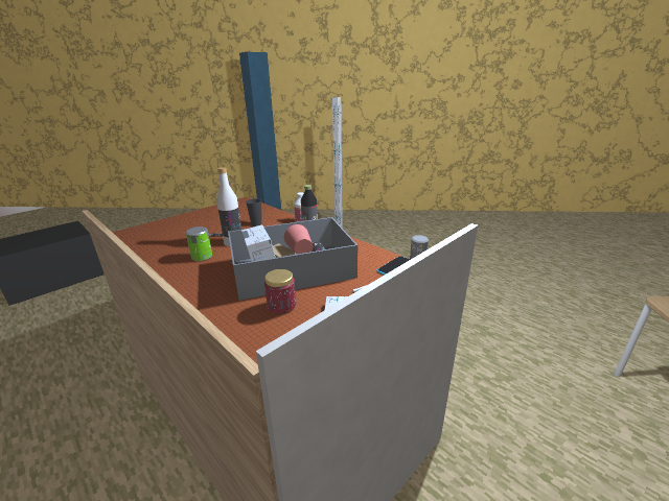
[request] Depth to the can seen at (199, 243), please.
[reply] About 125 cm
[request] Depth of the jar seen at (280, 291) from the viewer?
[reply] About 95 cm
[request] Distance of the box seen at (258, 243) from the lens?
[reply] About 105 cm
